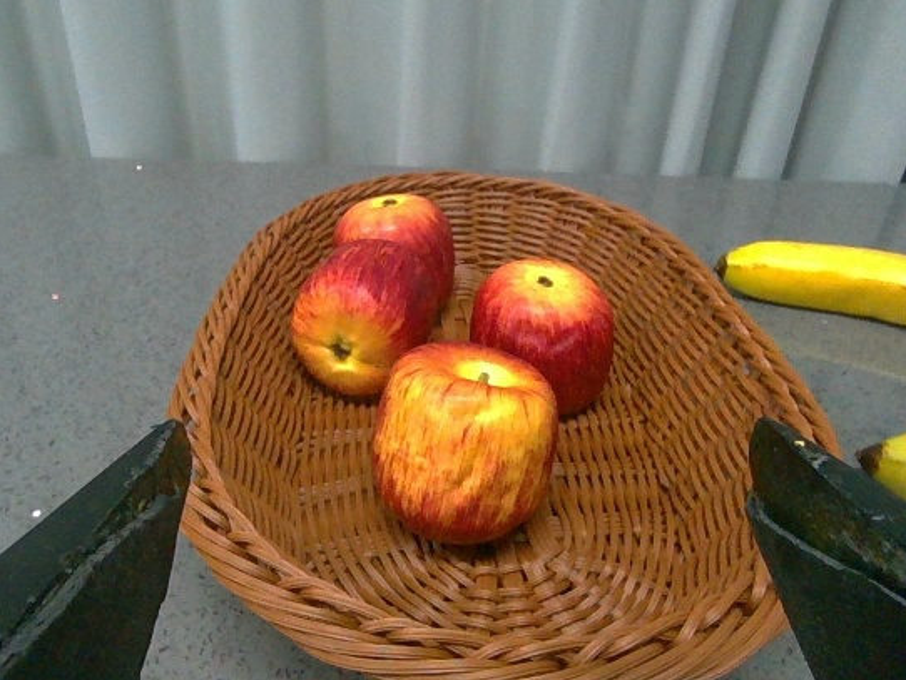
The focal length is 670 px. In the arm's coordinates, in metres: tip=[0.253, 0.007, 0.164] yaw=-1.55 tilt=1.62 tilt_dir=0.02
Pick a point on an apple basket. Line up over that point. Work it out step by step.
Apple basket: pixel (636, 577)
Going straight down, the gripper lands: below the picture
Error right in the picture ≈ 0.081 m
Error up in the picture ≈ 0.084 m
Picture right, in the arm's axes = (cos(yaw), sin(yaw)) = (cos(-1.55), sin(-1.55)) = (0.021, -1.000)
Picture up, in the arm's axes = (-sin(yaw), cos(yaw)) = (1.000, 0.021)
Move = error right × picture right + error up × picture up = 0.081 × (0.021, -1.000) + 0.084 × (1.000, 0.021) = (0.086, -0.079) m
New position = tip + move = (0.253, 0.007) + (0.086, -0.079) = (0.339, -0.072) m
Length of the move = √(0.086² + (-0.079)²) = 0.117 m
Lined up already (within 0.02 m)? 0.117 ≥ 0.02, so no
